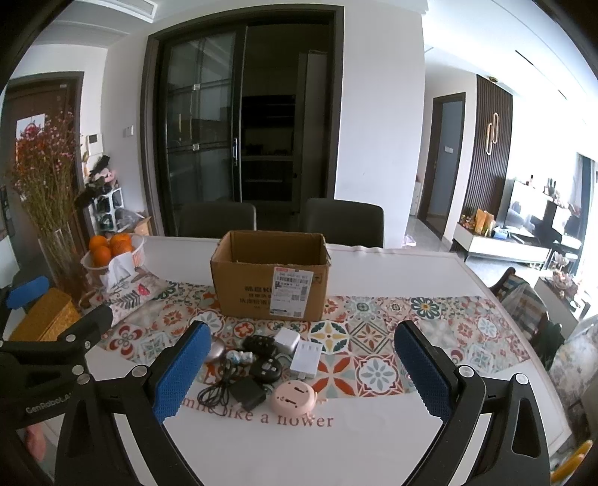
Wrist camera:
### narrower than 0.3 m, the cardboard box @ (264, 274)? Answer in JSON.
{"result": true}

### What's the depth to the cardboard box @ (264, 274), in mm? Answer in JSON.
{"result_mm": 446}

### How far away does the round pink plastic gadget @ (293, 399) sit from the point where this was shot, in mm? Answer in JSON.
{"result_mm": 314}

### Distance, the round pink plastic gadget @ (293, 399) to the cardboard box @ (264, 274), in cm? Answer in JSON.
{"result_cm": 23.9}

